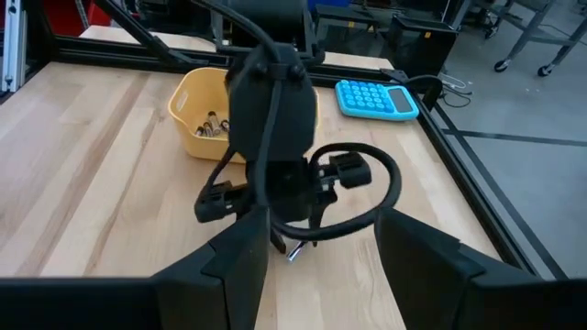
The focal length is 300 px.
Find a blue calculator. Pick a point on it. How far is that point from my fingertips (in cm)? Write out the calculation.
Where the fingertips would meet: at (323, 217), depth ≈ 10.9 cm
Blue calculator: at (373, 101), depth ≈ 59.9 cm
Forward = object depth − fingertip depth = 59.9 − 10.9 = 49.0 cm
Right of the fingertips ≈ 15.0 cm
Down from the fingertips ≈ -15.1 cm
Distance = √(forward² + right² + down²) = √(49.0² + 15.0² + (-15.1)²) = 53.4 cm
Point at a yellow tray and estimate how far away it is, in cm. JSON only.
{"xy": [200, 97], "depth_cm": 48.8}
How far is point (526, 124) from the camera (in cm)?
253.4
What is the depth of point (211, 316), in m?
0.05
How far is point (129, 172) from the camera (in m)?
0.41
